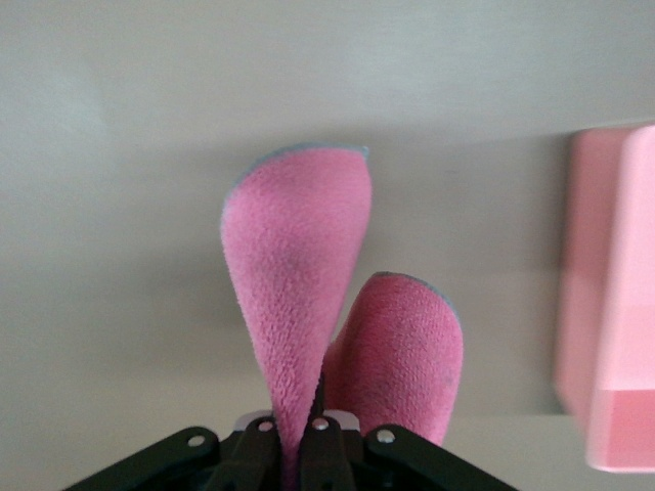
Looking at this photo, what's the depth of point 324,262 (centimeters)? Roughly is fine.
14 centimeters.
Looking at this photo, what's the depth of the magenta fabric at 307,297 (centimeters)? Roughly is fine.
13 centimeters.
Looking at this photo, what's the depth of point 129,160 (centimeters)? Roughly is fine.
43 centimeters.
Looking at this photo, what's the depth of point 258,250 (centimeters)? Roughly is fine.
14 centimeters.
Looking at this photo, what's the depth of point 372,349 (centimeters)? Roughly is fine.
19 centimeters.
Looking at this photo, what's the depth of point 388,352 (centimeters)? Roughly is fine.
18 centimeters.
